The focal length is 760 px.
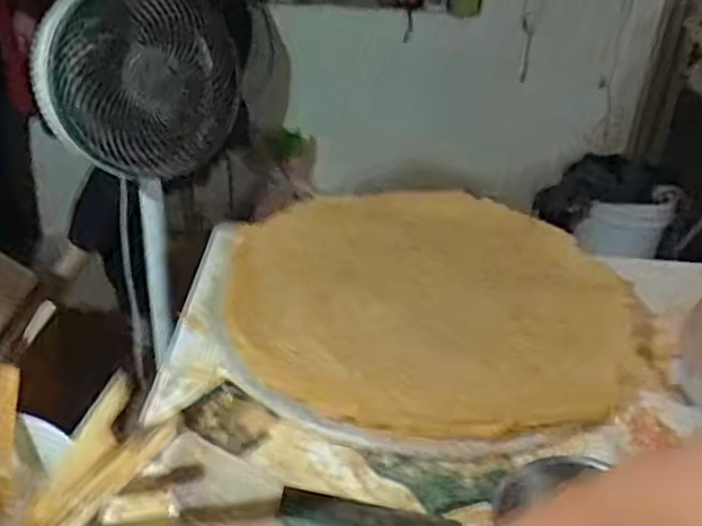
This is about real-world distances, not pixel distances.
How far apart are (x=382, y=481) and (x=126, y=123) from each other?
62.9cm

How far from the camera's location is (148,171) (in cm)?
114.9

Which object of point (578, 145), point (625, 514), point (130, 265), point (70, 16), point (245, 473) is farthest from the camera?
point (578, 145)

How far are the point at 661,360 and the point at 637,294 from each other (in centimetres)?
17.9

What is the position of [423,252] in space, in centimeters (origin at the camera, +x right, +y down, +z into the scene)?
(12.1, -1.7, 126.6)

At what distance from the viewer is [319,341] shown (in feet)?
3.50

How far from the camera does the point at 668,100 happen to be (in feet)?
7.66

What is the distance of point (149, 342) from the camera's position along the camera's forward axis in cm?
150.6

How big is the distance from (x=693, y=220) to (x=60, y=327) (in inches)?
72.24

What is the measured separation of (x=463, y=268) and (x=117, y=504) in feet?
2.17

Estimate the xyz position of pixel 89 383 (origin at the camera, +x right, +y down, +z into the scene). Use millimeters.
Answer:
(-518, 239, 1498)

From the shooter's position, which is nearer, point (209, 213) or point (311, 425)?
point (311, 425)

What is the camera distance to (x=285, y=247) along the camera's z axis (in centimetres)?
125.0

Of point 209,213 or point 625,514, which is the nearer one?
point 625,514

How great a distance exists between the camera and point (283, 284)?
1.18 meters

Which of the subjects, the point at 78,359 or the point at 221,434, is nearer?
the point at 221,434

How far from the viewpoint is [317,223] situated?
1.30 metres

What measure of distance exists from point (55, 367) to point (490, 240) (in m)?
0.88

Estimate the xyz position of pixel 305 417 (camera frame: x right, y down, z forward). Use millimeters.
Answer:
(-57, 195, 957)

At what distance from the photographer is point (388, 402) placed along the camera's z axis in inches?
38.10

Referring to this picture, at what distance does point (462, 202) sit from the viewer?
1394mm

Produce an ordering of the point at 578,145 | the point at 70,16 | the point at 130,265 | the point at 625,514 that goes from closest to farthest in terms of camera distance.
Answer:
the point at 625,514 → the point at 70,16 → the point at 130,265 → the point at 578,145

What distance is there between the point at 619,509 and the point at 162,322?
1.18 m
